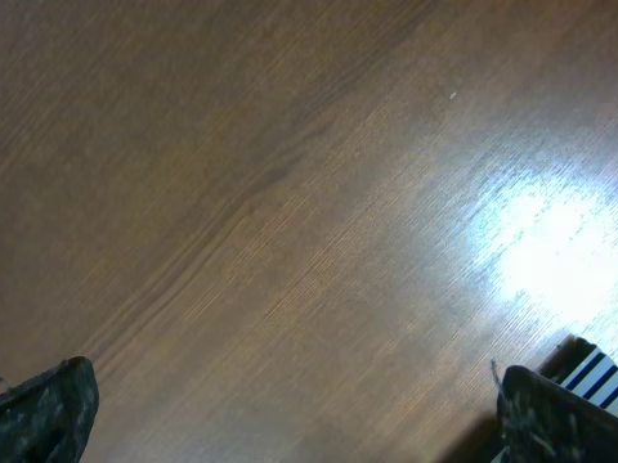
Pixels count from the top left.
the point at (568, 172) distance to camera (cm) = 39.2
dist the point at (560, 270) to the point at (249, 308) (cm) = 29.9
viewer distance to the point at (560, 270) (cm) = 40.3
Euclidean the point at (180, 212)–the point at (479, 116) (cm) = 28.0
